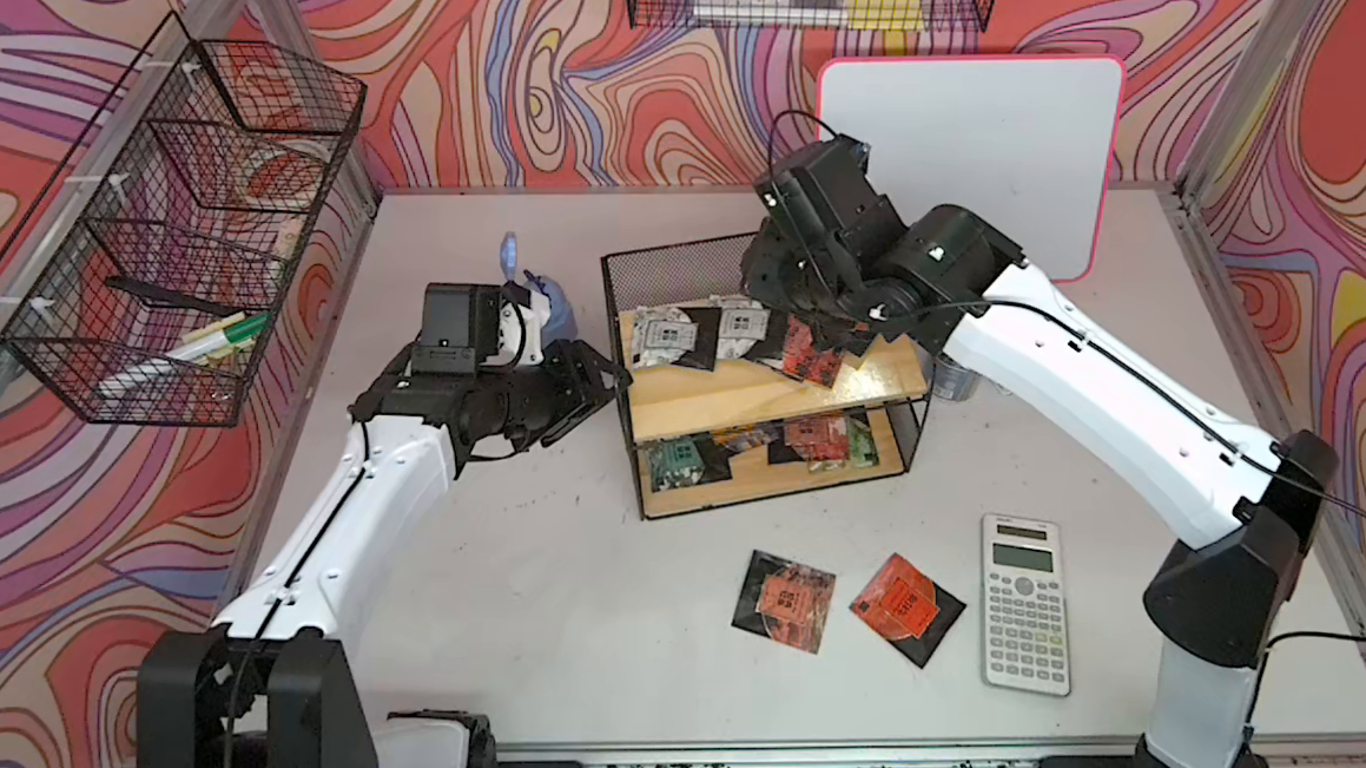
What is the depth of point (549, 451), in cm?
79.6
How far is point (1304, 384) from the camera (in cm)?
103.0
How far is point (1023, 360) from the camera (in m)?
0.491
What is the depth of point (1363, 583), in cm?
92.2
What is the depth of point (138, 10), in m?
0.801
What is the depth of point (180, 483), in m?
0.856
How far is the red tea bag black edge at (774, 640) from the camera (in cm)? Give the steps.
True size ≈ 8.7 cm
Edges: (731, 625), (816, 656)
Size in pixels = sqrt((816 - 731)^2 + (656 - 625)^2) = 90 px
Focal length ≈ 860 px
Depth = focal length * true size / size in pixels = 860 * 8.7 / 90 = 83.1 cm
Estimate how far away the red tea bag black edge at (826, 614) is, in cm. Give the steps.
True size ≈ 8.3 cm
Edges: (816, 656), (835, 571)
Size in pixels = sqrt((835 - 816)^2 + (656 - 571)^2) = 87 px
Depth = focal length * true size / size in pixels = 860 * 8.3 / 87 = 82.0 cm
